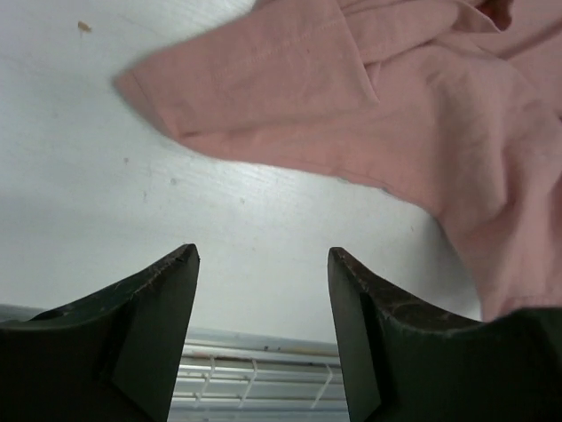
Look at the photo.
In camera coordinates, point <361, 307> has a depth of ninety-three millimetres.
As far as I can tell, point <492, 270> is three hundred twenty-six millimetres from the camera.
In this photo, of point <335, 284> and point <449, 73>, the more distant one is point <449, 73>.
